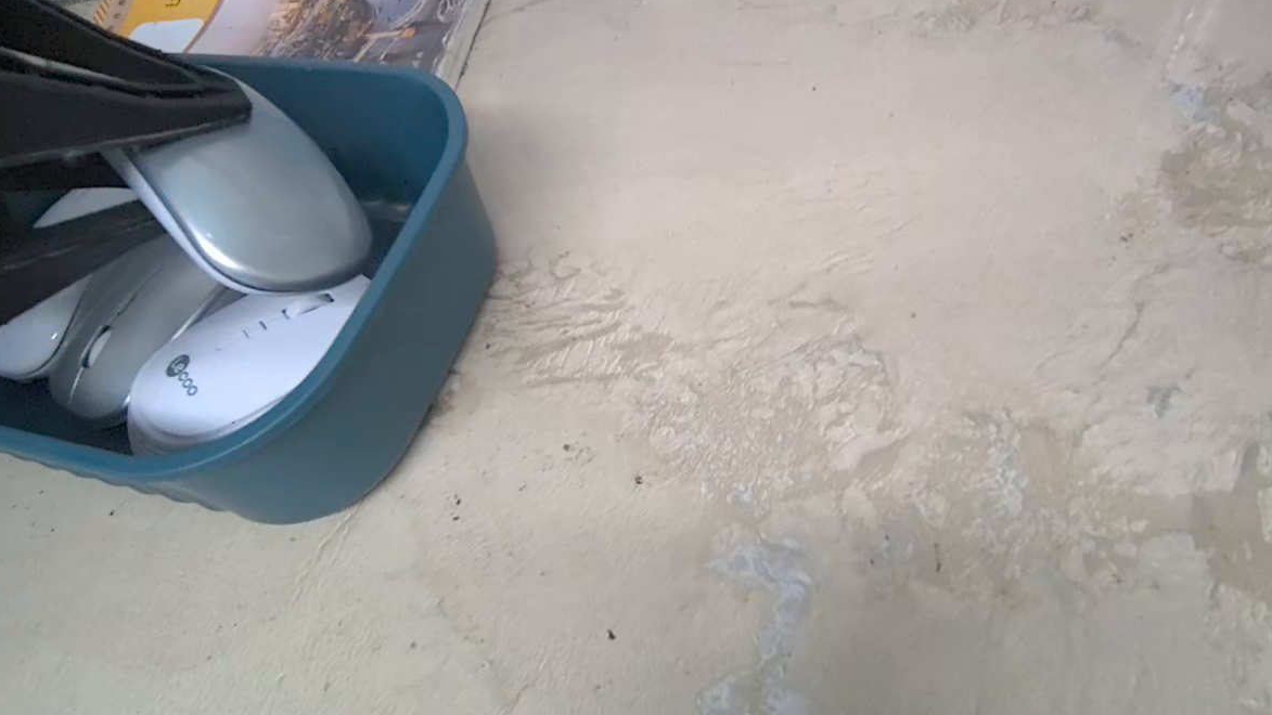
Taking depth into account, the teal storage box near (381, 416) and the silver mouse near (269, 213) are 70 millimetres apart.
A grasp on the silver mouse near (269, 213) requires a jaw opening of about 57 millimetres.
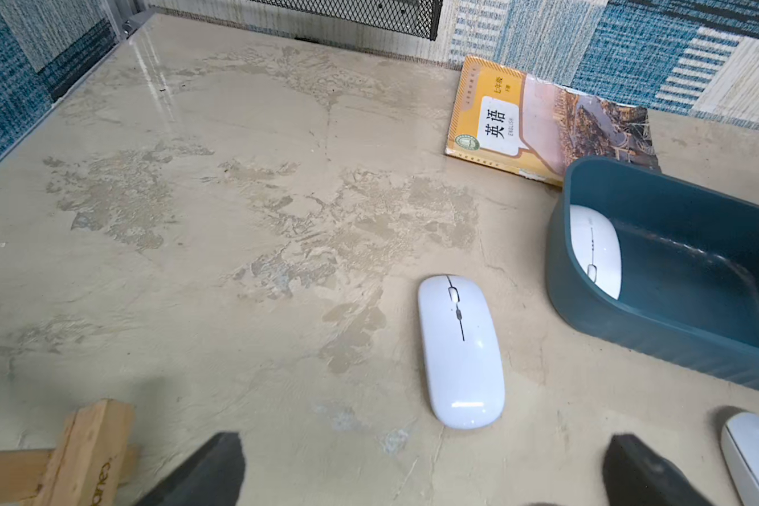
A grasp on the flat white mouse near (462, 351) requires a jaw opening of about 55 millimetres.
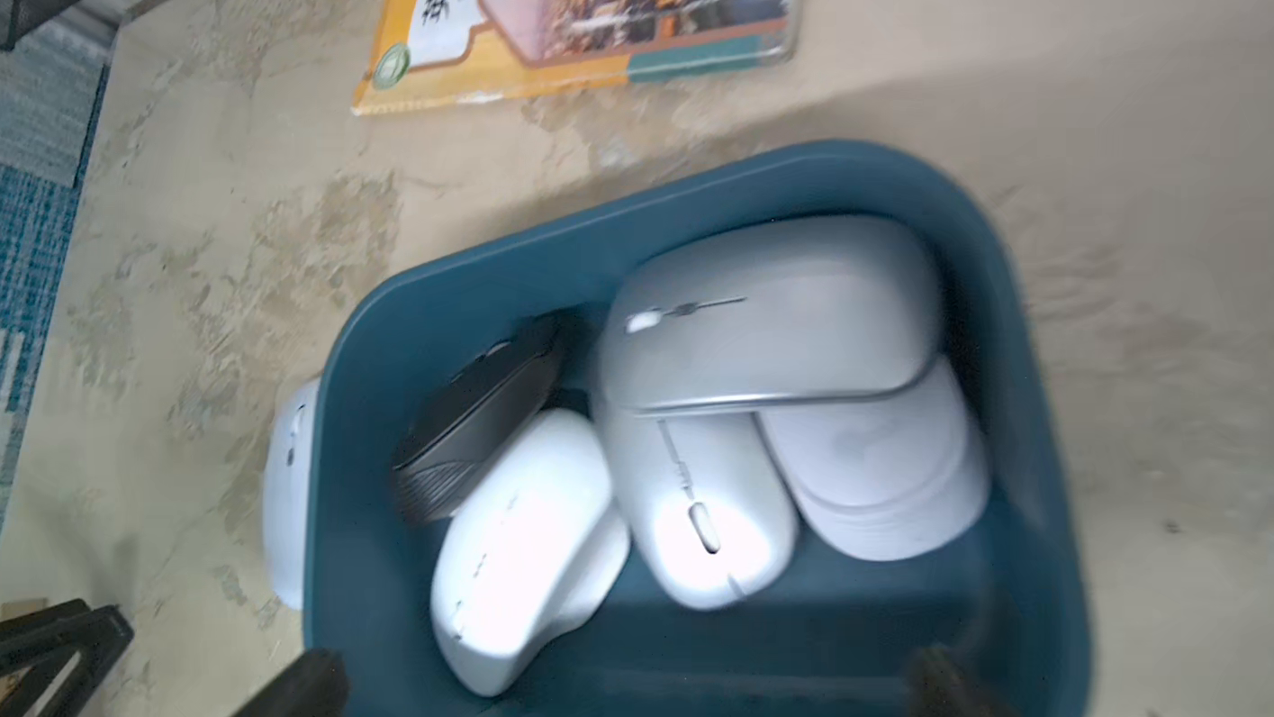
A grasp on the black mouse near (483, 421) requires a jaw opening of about 35 millimetres.
